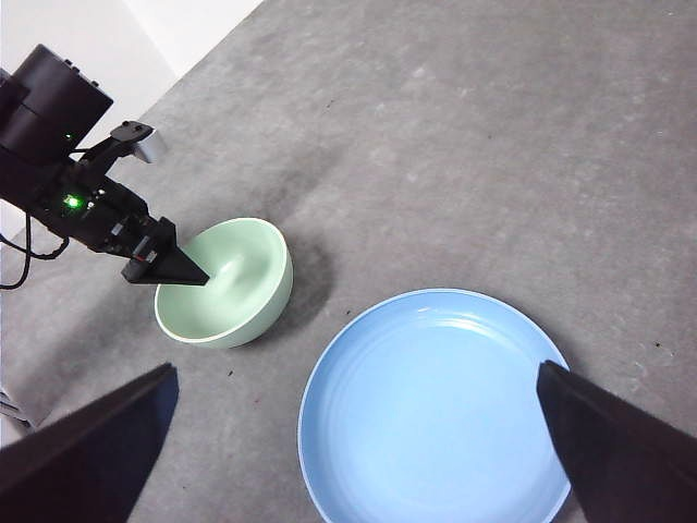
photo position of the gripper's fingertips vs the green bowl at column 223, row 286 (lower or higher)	lower
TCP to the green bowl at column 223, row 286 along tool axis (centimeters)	36.7
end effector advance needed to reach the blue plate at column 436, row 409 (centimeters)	19.5
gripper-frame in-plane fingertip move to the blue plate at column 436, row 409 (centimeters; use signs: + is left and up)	(-5.8, -16.2)
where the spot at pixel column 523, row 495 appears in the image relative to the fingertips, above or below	below
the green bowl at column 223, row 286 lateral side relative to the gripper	left
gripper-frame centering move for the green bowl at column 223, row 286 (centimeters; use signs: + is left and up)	(14.0, -14.0)
